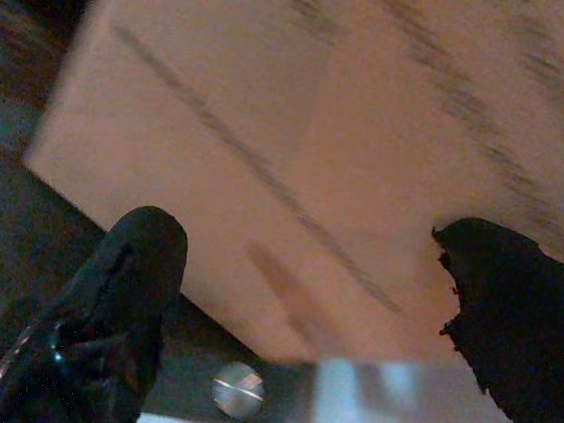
The point at (155, 214) and the point at (562, 339): which of them is farther from the lens? Reply in plain English.
Of the point at (155, 214) and the point at (562, 339), the one farther from the camera is the point at (155, 214).
Estimate the distance between the camera and the point at (454, 73). No need to be exact. Reply in plain English.
The z-distance from the camera to the point at (454, 73) is 0.08 m.
Camera distance of the point at (149, 334)? No need to be exact. Reply in plain English.
Measured from the camera, the point at (149, 334) is 0.07 m away.
Looking at this photo, what's the depth of the point at (268, 75)? No need to be exact. Reply in plain English.
From the viewpoint of this photo, the point at (268, 75) is 0.10 m away.
Please report the distance between the lens and the point at (425, 127). No need to be exact. Reply in plain English.
The point at (425, 127) is at a depth of 0.09 m.
